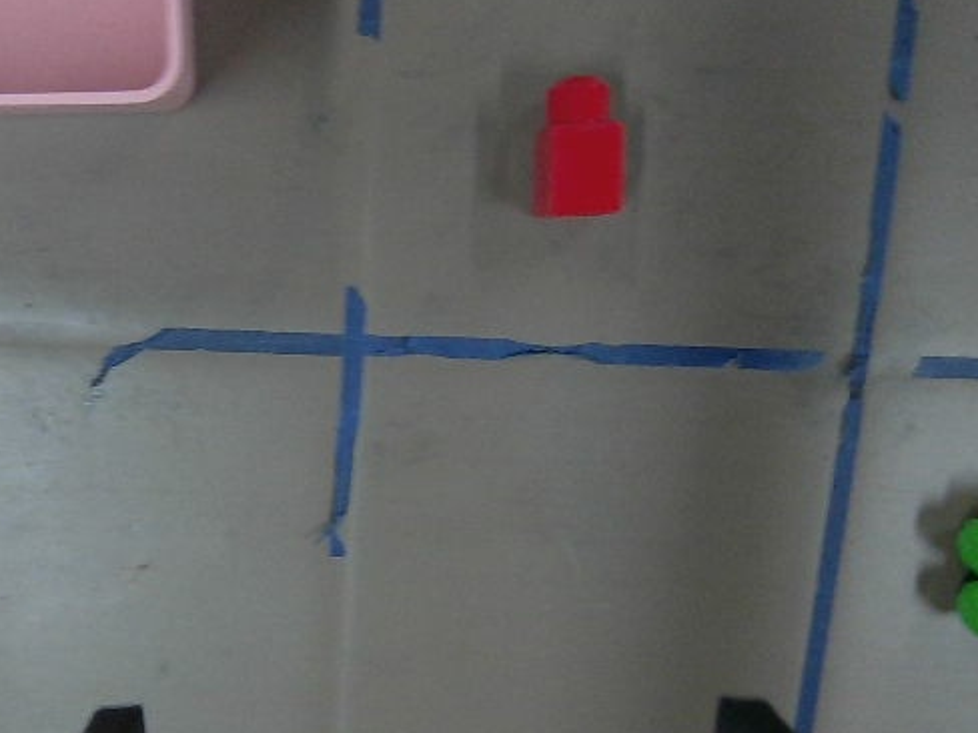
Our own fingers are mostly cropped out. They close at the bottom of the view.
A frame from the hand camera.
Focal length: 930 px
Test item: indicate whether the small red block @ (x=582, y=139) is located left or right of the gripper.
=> right
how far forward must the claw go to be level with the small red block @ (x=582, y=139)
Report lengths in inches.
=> 9.2
